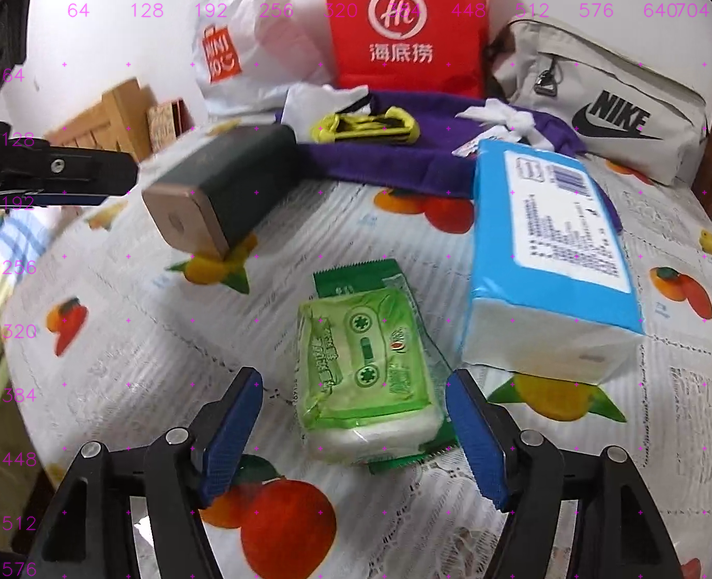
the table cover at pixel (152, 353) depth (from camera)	176 mm.
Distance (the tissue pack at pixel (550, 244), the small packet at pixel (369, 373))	101 mm.
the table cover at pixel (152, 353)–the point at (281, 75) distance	444 mm.
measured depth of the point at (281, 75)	408 mm.
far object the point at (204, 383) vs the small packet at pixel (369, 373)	The point at (204, 383).
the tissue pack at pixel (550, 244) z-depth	128 mm.
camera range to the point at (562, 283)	115 mm.
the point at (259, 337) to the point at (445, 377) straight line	106 mm.
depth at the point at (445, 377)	152 mm.
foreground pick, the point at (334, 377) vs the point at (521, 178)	The point at (334, 377).
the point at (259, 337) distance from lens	179 mm.
